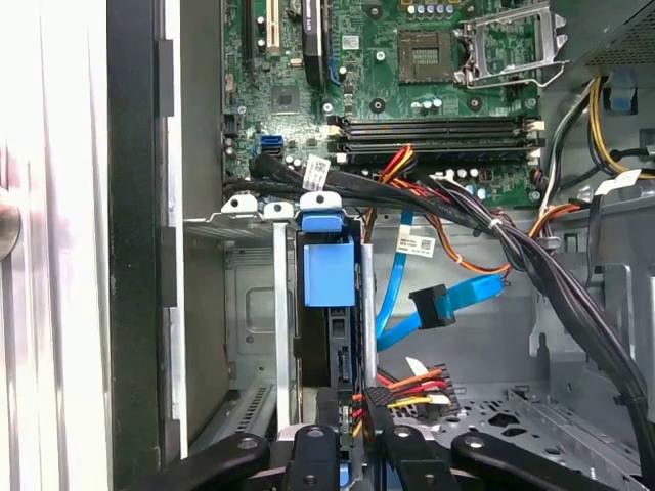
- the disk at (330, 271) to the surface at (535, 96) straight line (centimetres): 24.9
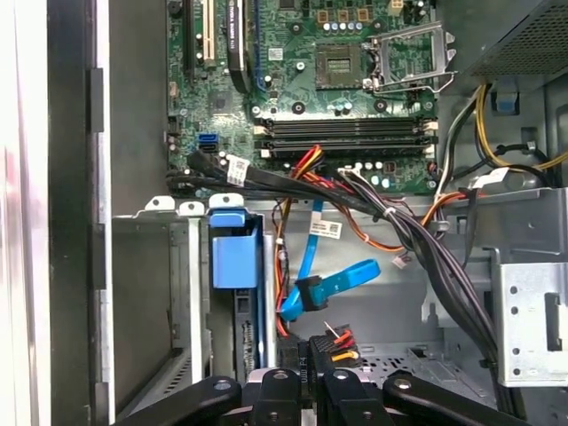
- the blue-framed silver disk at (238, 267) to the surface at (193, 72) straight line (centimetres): 22.3
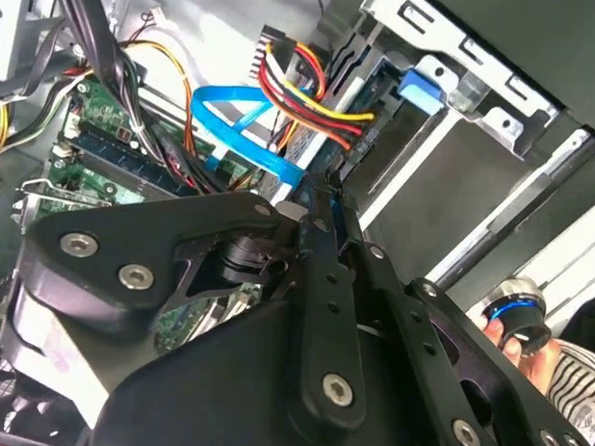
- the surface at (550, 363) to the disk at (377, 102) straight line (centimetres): 38.8
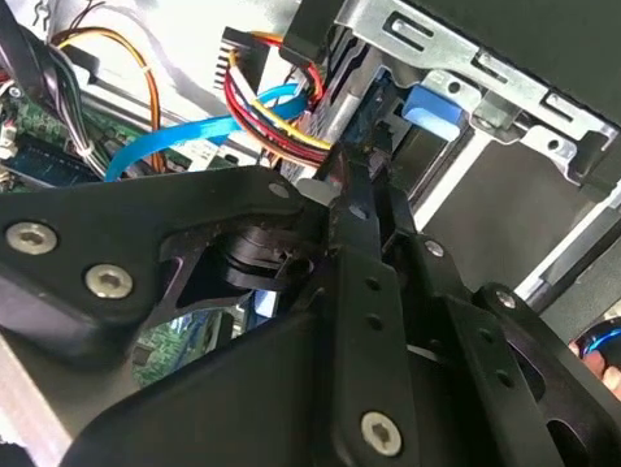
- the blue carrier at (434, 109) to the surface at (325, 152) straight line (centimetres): 3.5
